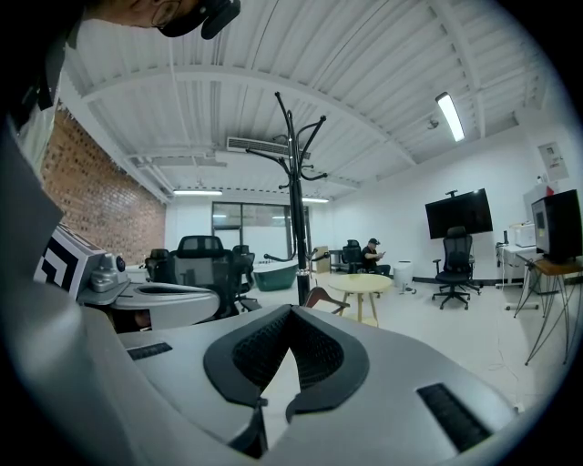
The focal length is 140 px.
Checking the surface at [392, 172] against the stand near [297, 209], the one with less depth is the stand near [297, 209].
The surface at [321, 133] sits 8.0 feet from the camera.
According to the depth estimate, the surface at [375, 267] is 10.1 feet from the camera.
